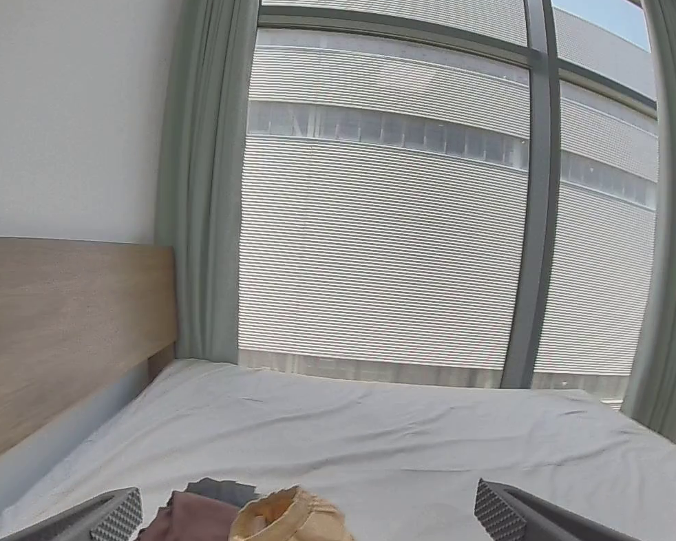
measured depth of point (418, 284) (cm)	165
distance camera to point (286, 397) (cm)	117
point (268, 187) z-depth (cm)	158
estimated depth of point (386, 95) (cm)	162
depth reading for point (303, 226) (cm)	159
